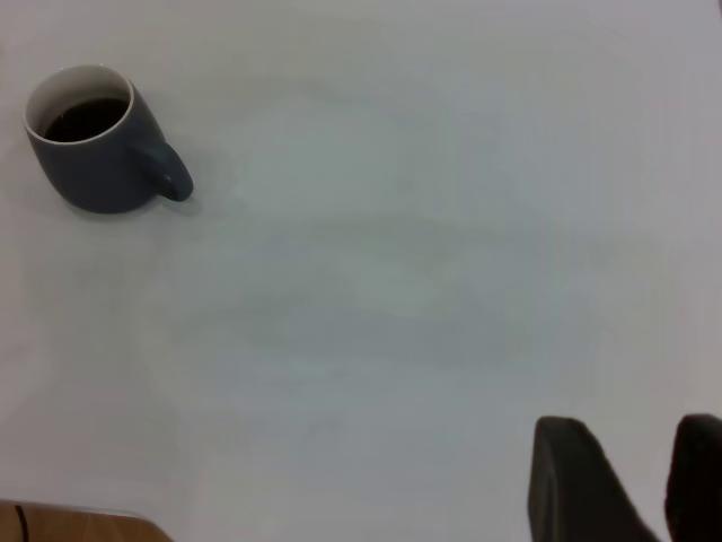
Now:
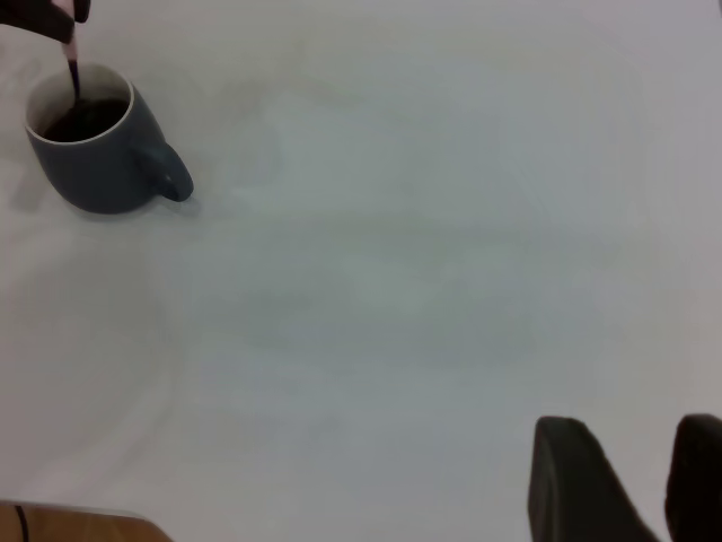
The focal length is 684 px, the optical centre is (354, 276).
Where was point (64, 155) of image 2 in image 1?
[64, 154]
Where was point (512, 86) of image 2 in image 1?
[512, 85]
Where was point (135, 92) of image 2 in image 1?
[135, 92]
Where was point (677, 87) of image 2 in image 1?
[677, 86]
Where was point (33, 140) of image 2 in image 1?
[33, 140]
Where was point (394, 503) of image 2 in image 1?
[393, 502]
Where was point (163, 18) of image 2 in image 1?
[162, 17]
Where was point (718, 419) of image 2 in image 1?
[717, 418]
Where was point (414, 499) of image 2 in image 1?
[413, 499]
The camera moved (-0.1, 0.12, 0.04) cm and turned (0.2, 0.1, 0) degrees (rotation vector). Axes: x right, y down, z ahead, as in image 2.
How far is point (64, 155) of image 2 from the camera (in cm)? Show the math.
Match in image 1: (64, 154)
Lens distortion: small
Without the rotation = (64, 154) rotated by (-0.2, -0.1, 0) degrees = (63, 156)
Shift in x = 63 − 64 = -1 px, too small to triangulate
Depth ≈ 49.7 cm
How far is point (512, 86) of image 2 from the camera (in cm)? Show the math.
Match in image 1: (512, 85)
Lens distortion: small
Without the rotation = (512, 85) rotated by (-0.2, -0.1, 0) degrees = (511, 88)
Shift in y = 88 − 86 = 2 px, too small to triangulate
Depth ≈ 65.1 cm
